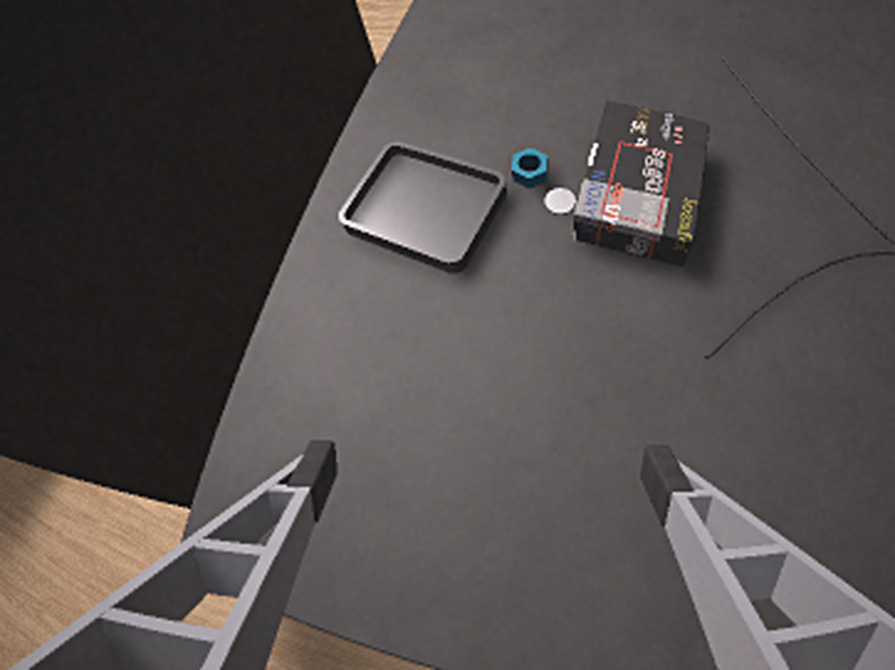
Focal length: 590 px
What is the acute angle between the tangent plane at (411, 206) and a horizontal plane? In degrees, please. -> 0
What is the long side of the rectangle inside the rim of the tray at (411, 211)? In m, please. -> 0.096
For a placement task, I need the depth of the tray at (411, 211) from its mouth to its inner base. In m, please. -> 0.012
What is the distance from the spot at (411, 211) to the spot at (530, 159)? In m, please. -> 0.098
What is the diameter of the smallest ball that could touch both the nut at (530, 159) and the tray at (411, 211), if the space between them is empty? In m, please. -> 0.008
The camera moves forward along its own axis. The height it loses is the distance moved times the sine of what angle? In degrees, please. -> 66
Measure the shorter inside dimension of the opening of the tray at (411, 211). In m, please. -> 0.075
